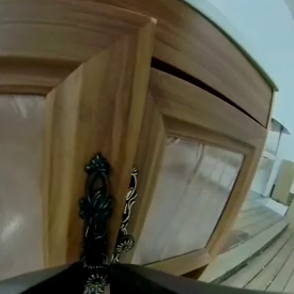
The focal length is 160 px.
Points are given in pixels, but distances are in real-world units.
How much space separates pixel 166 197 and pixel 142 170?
0.06 meters

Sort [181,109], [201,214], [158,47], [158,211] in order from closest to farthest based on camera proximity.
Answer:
[158,47] < [181,109] < [158,211] < [201,214]

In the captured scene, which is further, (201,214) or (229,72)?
(201,214)

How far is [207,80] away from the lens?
0.17m

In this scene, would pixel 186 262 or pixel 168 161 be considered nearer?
pixel 168 161

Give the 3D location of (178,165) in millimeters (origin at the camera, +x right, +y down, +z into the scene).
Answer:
(35, 19, 182)

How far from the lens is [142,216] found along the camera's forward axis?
165 millimetres

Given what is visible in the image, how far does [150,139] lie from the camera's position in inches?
5.81

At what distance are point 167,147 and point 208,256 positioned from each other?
272 mm

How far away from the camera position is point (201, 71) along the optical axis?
0.17 meters

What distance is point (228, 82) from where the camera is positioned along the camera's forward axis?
19.5cm

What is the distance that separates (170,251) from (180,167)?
14.5cm

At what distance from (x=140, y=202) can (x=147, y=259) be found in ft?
0.39

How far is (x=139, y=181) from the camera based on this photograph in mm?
150

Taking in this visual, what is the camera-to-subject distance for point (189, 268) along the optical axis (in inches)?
10.33

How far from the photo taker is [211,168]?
21.6 cm

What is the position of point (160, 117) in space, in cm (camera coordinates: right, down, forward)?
(1.1, -2.6, 14.9)

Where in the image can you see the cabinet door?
[85,117]
